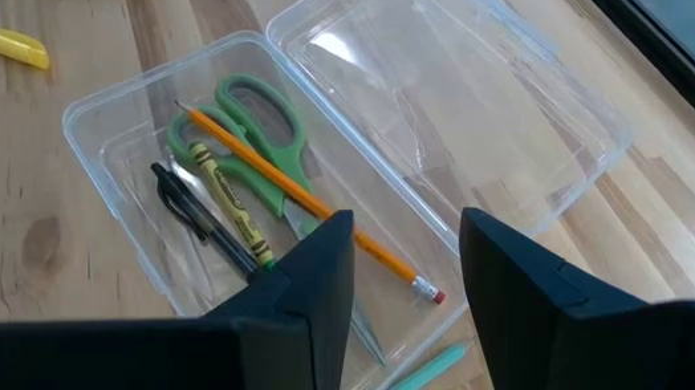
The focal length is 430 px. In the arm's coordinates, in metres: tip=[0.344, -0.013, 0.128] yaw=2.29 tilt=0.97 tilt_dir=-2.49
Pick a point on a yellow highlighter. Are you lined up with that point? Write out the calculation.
Yellow highlighter: pixel (1, 40)
Where the gripper would land if lowered straight down: (356, 343)
Gap right in the image ≈ -0.235 m
Gap up in the image ≈ 0.170 m
Image right, in the arm's axes = (cos(yaw), sin(yaw)) = (cos(2.29), sin(2.29)) = (-0.659, 0.752)
Image up, in the arm's axes = (-sin(yaw), cos(yaw)) = (-0.752, -0.659)
Move = gap right × image right + gap up × image up = -0.235 × (-0.659, 0.752) + 0.170 × (-0.752, -0.659) = (0.027, -0.289) m
Goal = tip + move = (0.344, -0.013) + (0.027, -0.289) = (0.371, -0.302) m
Distance to move = √(0.027² + (-0.289)²) = 0.290 m
Lined up (within 0.02 m)? 0.290 ≥ 0.02, so no
